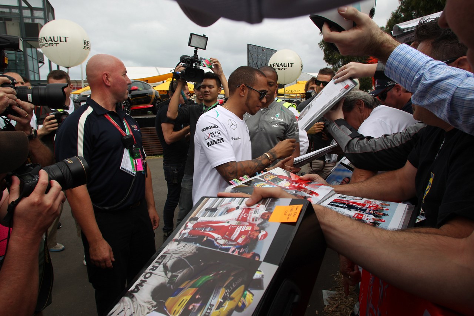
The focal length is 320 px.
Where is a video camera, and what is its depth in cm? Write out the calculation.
Position in the image: (192, 60)
Edge pixels: (187, 80), (199, 35)
Apparent span = √((199 - 187)² + (80 - 35)²) = 47 px
Real span ≈ 33.3 cm
Distance = focal length × real span / apparent span = 320 × 33.3 / 47 = 226.7 cm
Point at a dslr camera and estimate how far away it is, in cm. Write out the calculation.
Position in the image: (55, 172)
Edge pixels: (6, 181), (88, 170)
Apparent span = √((88 - 6)² + (181 - 170)²) = 83 px
Real span ≈ 26.3 cm
Distance = focal length × real span / apparent span = 320 × 26.3 / 83 = 101.4 cm
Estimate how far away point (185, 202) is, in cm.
214.5
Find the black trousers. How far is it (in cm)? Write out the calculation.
Position in the image: (124, 250)
Edge pixels: (98, 313), (143, 199)
Apparent span = √((143 - 98)² + (313 - 199)²) = 123 px
Real span ≈ 59.3 cm
Distance = focal length × real span / apparent span = 320 × 59.3 / 123 = 154.3 cm
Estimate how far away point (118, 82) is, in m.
1.585
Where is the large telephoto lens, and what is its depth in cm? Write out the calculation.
Position in the image: (44, 95)
Edge pixels: (16, 93), (65, 97)
Apparent span = √((65 - 16)² + (97 - 93)²) = 49 px
Real span ≈ 19.4 cm
Distance = focal length × real span / apparent span = 320 × 19.4 / 49 = 126.7 cm
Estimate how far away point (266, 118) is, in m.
2.138
